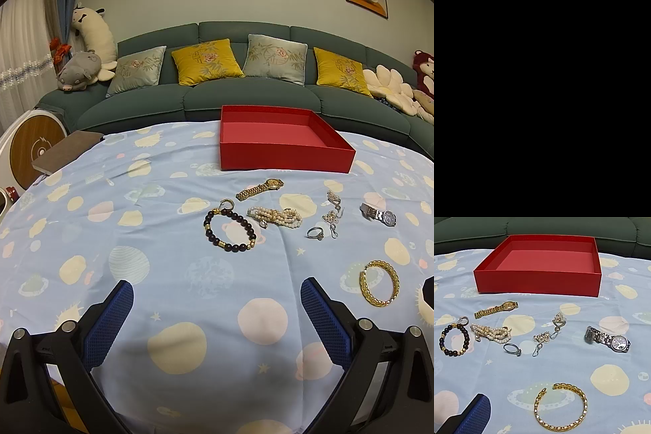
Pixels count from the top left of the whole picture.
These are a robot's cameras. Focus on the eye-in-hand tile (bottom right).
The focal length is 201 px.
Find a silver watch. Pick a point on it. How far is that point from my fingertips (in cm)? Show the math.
Where the fingertips would meet: pixel (572, 389), depth ≈ 12.9 cm
Silver watch: pixel (608, 340), depth ≈ 28.4 cm
Forward = object depth − fingertip depth = 28.4 − 12.9 = 15.5 cm
Right of the fingertips ≈ 5.3 cm
Down from the fingertips ≈ -2.8 cm
Straight-line distance = √(forward² + right² + down²) = √(15.5² + 5.3² + (-2.8)²) = 16.6 cm
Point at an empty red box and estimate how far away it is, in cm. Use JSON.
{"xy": [537, 280], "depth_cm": 34.2}
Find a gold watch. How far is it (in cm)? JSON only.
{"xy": [497, 309], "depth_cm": 32.8}
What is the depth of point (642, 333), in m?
0.30
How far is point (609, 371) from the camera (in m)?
0.24
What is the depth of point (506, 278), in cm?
34.1
